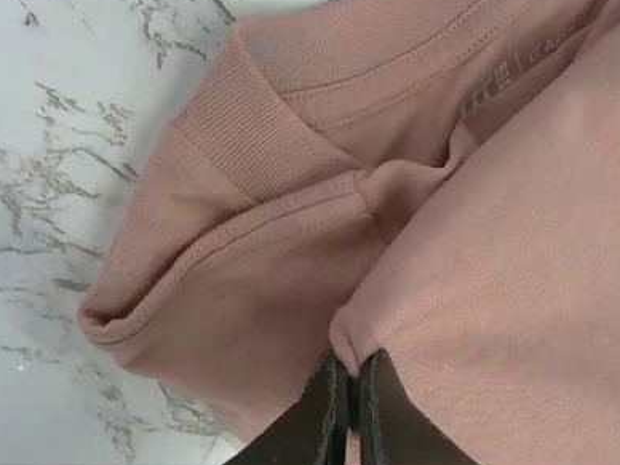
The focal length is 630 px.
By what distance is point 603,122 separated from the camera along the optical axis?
159mm

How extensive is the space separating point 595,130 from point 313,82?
7.3 cm

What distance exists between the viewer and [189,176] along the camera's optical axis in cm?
14.4

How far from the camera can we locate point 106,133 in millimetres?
151

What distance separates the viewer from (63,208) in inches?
5.88

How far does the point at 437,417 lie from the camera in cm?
15.5

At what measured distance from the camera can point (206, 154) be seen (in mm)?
145

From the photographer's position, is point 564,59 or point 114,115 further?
point 564,59

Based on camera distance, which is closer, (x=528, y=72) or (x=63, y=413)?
(x=63, y=413)

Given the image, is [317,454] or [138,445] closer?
[317,454]

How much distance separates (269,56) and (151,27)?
0.090ft

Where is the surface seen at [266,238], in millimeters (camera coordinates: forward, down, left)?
(151, 2, 10)

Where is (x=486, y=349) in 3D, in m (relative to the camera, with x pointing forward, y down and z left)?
(0.158, 0.030, -0.046)

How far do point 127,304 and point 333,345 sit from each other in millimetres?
48

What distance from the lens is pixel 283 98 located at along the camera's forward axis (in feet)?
0.509

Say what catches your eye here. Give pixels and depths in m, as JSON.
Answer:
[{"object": "pink t-shirt", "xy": [609, 219], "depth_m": 0.165}]

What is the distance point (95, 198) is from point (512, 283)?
0.341 ft

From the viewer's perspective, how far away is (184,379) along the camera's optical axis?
15.1cm
